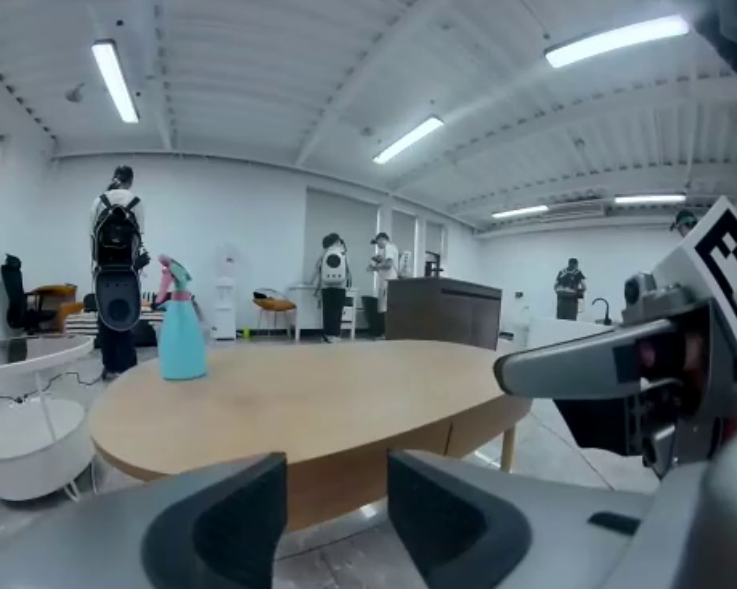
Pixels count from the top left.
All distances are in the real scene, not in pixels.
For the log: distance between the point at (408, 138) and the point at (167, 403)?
3.14 m

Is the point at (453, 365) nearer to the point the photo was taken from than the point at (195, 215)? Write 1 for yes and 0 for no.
1

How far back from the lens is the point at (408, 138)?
2.61 m

